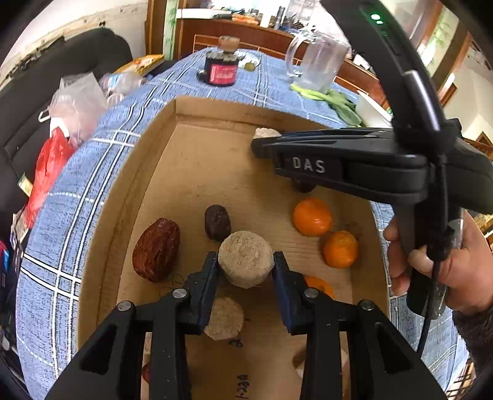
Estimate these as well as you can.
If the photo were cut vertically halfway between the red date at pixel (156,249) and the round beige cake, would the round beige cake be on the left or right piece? right
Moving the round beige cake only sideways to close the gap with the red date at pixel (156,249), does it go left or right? left
